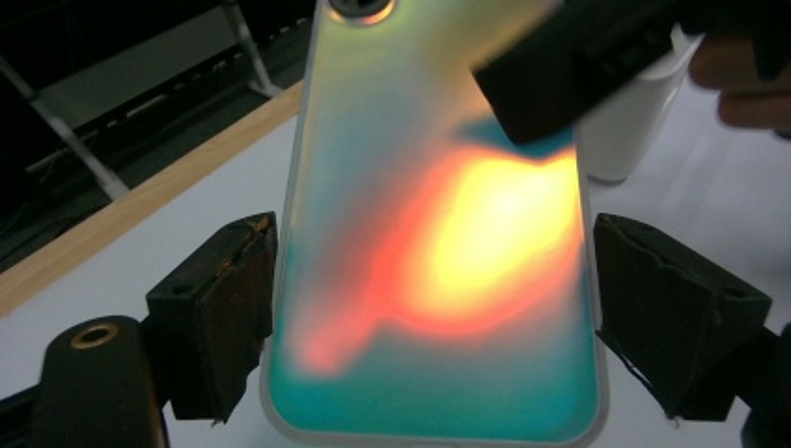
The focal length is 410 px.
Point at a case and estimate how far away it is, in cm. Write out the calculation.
Position in the image: (435, 348)
Edge pixels: (284, 223), (584, 223)
Size in pixels = 584 − 284 = 300 px
Real size ≈ 7.5 cm
Depth = focal length × real size ÷ size in pixels = 410 × 7.5 ÷ 300 = 10.2 cm
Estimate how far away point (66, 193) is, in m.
1.559
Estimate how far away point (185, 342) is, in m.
0.066
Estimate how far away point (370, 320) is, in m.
0.096
